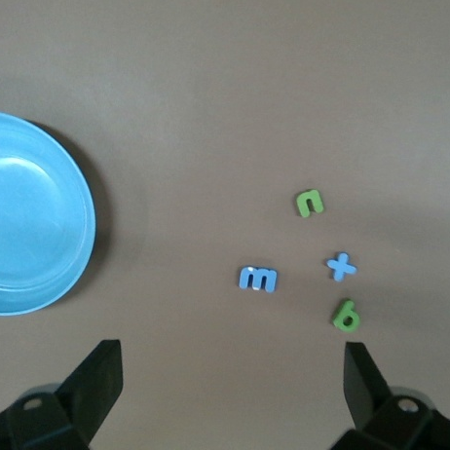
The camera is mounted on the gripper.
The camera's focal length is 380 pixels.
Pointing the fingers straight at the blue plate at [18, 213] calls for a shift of twenty-three centimetres left and five centimetres up.
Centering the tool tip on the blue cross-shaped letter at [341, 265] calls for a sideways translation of ten centimetres right.
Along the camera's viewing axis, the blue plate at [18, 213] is thirty-eight centimetres out.
